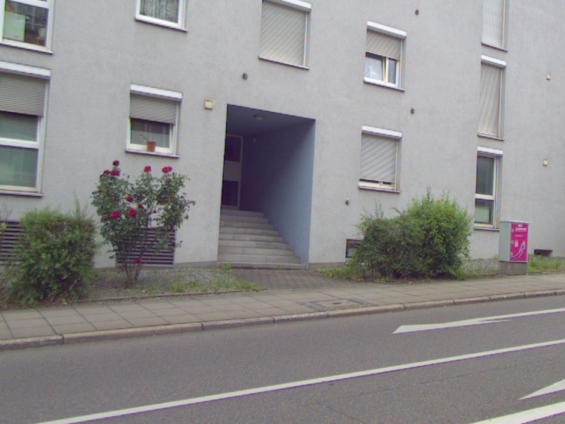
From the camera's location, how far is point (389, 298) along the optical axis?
10.4 meters

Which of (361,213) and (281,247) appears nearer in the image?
(361,213)

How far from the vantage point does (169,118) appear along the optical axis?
13168mm

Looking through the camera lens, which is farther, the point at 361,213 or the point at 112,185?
the point at 361,213

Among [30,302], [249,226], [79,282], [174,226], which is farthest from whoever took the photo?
[249,226]

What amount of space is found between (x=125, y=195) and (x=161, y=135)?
2638mm

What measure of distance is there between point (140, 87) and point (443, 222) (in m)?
7.29

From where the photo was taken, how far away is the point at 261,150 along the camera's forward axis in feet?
56.3

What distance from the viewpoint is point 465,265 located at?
14.1 m

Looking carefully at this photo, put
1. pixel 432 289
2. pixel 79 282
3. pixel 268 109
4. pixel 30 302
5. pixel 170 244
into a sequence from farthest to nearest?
pixel 268 109 → pixel 432 289 → pixel 170 244 → pixel 79 282 → pixel 30 302

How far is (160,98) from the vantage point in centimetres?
1302

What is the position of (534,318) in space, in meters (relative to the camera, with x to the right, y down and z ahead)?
(3.68, 1.50, 8.71)

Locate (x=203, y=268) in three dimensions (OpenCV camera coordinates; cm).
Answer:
(-172, 117, 1292)

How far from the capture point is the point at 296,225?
1525cm

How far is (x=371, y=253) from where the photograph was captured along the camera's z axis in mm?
13109

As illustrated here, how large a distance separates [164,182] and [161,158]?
2353mm

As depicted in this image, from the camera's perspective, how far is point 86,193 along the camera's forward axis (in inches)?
474

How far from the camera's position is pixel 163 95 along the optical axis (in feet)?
42.6

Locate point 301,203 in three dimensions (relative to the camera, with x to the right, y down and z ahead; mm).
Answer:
(481, -221, 15169)

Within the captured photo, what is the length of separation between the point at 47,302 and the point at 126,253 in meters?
2.05

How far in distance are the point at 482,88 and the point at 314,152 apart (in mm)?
6793

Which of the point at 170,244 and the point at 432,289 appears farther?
the point at 432,289

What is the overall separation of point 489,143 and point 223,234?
29.4ft
